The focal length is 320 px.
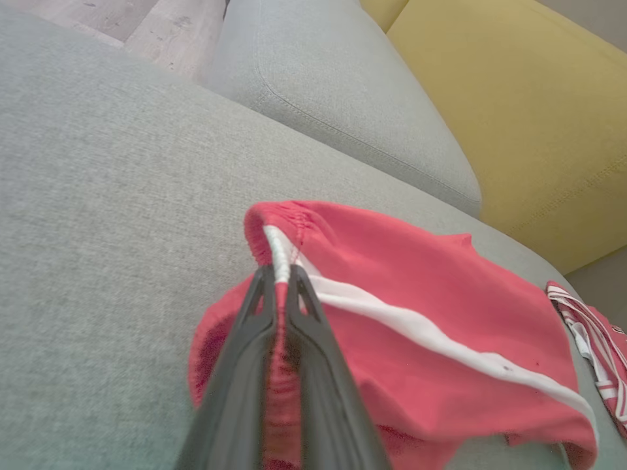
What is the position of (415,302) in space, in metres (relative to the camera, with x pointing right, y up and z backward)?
(0.046, -0.031, -0.149)

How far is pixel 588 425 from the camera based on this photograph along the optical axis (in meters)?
0.198

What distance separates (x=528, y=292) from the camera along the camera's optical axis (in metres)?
0.195

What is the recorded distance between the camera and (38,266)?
0.383 ft

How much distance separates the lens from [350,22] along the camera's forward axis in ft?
2.991

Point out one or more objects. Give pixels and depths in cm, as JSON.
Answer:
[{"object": "yellow cushion", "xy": [547, 118], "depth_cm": 70.2}]

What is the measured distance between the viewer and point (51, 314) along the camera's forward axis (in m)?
0.110

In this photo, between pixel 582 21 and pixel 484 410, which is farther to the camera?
pixel 582 21

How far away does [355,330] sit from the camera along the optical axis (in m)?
0.120

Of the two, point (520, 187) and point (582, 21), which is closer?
point (520, 187)

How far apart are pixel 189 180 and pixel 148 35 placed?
43.38 inches

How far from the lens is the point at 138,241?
148mm

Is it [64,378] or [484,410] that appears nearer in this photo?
[64,378]

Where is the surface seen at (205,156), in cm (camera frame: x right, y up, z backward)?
(-7.4, 5.4, -21.5)

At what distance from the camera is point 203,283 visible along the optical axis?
0.154m

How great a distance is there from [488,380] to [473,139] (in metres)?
0.805

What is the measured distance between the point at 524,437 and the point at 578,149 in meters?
0.623

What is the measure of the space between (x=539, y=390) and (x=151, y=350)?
19.9 centimetres
